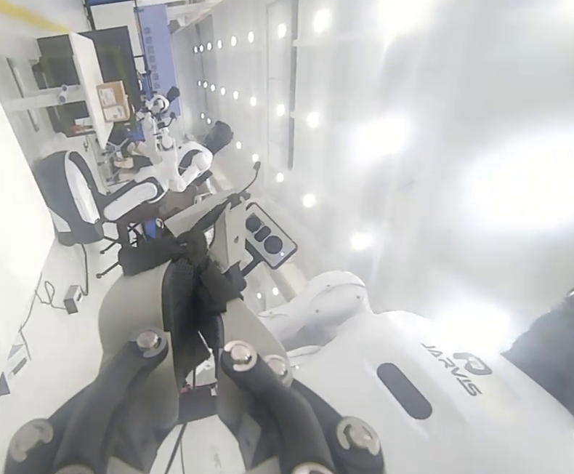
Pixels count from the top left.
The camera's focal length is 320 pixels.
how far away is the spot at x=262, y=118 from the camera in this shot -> 22.4 feet
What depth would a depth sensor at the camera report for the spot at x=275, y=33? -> 19.7 feet
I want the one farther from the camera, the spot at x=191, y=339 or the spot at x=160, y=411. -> the spot at x=191, y=339
